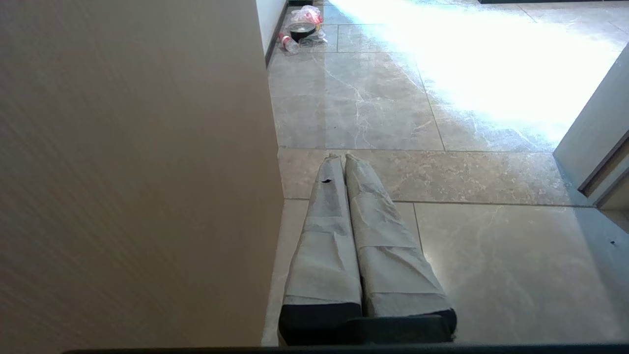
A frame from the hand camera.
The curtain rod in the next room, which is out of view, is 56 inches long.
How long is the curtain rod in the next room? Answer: The curtain rod is 56 inches long.
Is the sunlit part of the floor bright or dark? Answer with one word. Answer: Bright
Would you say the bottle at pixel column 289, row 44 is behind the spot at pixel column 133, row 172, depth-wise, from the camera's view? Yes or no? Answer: yes
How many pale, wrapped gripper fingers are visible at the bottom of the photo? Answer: There are two pale gripper fingers.
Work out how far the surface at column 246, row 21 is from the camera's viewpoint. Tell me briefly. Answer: I'd estimate 59.9 centimeters.
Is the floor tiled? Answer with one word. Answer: Yes
